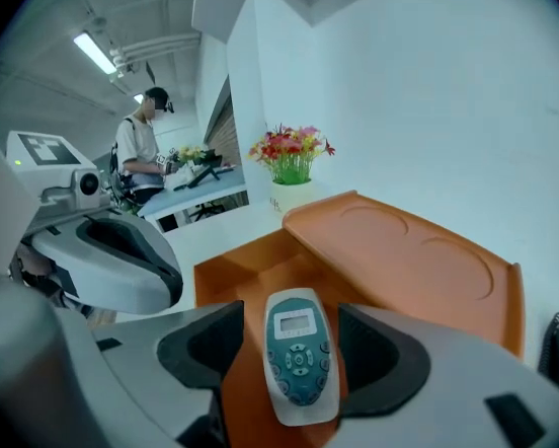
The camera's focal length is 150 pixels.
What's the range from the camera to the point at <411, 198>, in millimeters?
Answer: 280
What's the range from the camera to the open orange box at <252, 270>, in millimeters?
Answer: 193
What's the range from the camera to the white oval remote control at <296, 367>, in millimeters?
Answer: 86
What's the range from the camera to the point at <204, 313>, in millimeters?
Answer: 63
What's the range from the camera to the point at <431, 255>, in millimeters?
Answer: 104
